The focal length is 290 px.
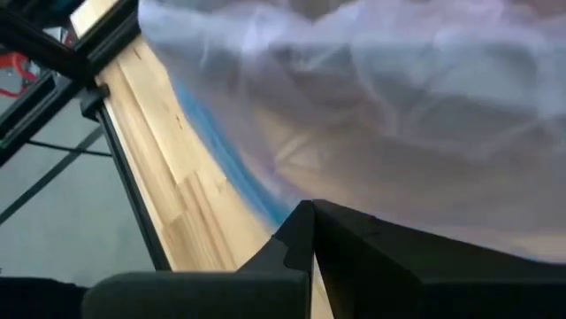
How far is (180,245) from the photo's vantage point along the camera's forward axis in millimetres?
335

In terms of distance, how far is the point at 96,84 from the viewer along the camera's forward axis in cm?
46.5

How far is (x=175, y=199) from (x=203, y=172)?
5.0cm

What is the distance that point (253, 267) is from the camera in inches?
2.37

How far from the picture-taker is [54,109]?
483 mm

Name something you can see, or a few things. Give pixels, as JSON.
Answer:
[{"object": "blue strip", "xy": [221, 159]}]

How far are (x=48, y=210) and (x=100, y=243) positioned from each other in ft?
1.583

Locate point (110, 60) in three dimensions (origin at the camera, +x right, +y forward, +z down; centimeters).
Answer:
(-28.6, 46.8, -16.6)

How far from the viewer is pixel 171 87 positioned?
1.334 ft

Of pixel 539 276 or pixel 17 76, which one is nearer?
pixel 539 276

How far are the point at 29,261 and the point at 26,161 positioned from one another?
2.024 feet

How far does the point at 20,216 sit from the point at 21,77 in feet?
2.796

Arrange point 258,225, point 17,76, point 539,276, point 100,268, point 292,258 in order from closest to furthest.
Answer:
1. point 539,276
2. point 292,258
3. point 258,225
4. point 100,268
5. point 17,76

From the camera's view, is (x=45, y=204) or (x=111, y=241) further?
(x=45, y=204)

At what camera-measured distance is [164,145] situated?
384 mm

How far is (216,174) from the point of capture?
0.344 metres

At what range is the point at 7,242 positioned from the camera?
64.45 inches

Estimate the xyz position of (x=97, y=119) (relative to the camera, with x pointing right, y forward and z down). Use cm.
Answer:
(-29.4, 44.8, -6.6)
